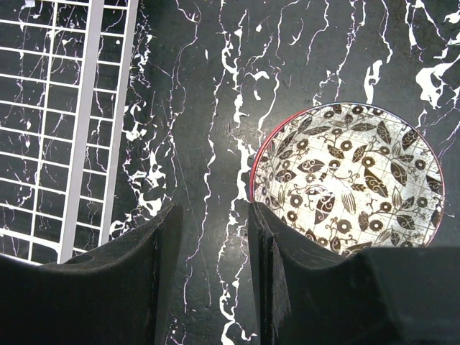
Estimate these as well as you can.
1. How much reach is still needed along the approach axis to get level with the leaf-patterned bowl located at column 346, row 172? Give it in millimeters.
59
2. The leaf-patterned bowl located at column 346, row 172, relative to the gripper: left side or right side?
right
